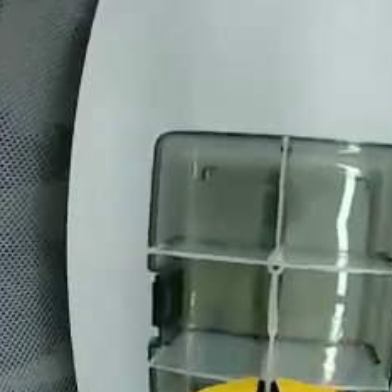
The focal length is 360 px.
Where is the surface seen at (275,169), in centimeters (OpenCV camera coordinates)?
(4.3, -1.5, 19.0)

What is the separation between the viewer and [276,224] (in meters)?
0.18

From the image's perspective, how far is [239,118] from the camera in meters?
0.20

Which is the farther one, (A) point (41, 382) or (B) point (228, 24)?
(A) point (41, 382)

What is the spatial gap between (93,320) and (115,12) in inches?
8.21

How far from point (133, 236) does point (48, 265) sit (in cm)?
8.4

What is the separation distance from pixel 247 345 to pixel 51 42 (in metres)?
0.24

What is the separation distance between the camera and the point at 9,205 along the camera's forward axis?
221 mm

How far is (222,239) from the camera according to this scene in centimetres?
19.6

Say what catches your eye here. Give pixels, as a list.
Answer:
- thin clear divider [275,291]
- clear plastic organiser box [211,300]

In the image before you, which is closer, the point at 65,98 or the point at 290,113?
the point at 290,113

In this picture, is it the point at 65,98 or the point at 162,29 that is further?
the point at 65,98

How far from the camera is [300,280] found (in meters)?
0.18

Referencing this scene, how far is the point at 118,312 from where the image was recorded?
0.21 m

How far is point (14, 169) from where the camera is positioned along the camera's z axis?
22.2 cm

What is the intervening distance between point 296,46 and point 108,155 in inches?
5.16

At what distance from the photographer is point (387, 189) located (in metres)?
0.16

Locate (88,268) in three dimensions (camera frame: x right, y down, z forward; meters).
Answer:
(-0.070, 0.045, 0.219)
